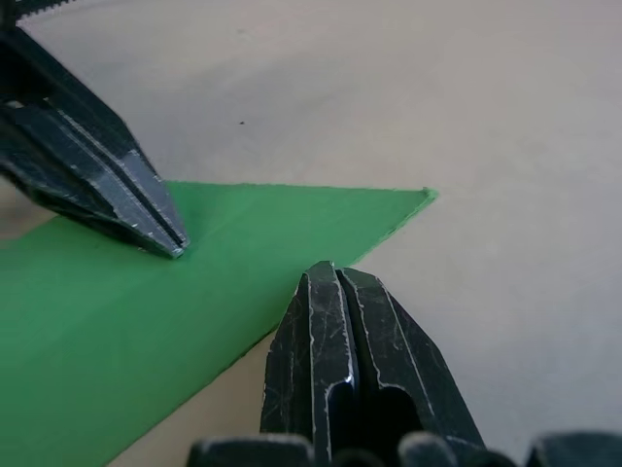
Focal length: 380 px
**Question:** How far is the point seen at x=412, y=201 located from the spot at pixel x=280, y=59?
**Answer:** I get 101 mm.

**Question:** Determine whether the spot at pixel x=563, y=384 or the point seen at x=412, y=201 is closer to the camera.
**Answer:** The spot at pixel x=563, y=384 is nearer.

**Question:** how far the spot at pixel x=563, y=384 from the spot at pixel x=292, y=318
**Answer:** Somewhere around 65 mm.

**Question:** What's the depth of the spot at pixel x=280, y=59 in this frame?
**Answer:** That's 176 mm.

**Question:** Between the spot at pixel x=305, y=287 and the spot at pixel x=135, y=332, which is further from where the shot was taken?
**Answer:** It's the spot at pixel x=135, y=332.

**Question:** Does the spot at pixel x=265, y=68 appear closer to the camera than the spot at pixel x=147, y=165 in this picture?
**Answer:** no

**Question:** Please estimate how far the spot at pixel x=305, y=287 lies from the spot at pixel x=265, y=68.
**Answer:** Close to 129 mm.

